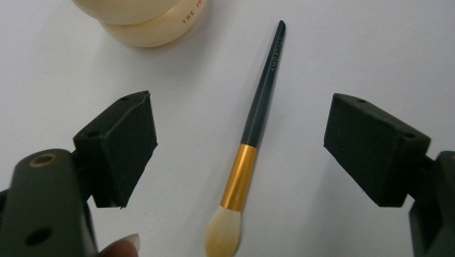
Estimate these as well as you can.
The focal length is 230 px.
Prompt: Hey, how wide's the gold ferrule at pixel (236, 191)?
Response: 0.014 m

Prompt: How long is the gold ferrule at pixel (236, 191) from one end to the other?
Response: 0.045 m

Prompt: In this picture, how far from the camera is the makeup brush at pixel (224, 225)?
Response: 0.157 m

